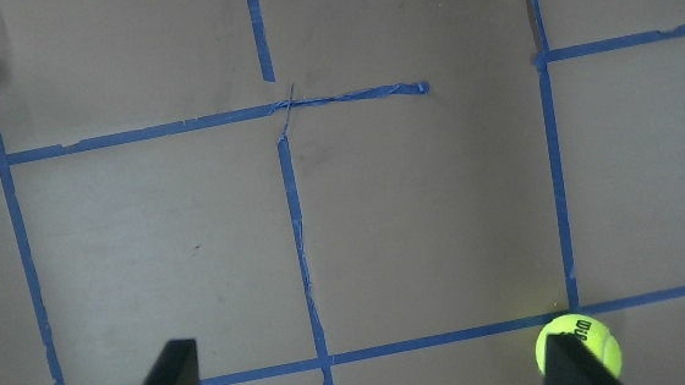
1. Estimate the left/right move needed to align the gripper with the tennis ball. Roughly is fine.
21 cm right
2. Along the approach axis only, how far from the fingertips to the tennis ball? Roughly is fine.
32 cm
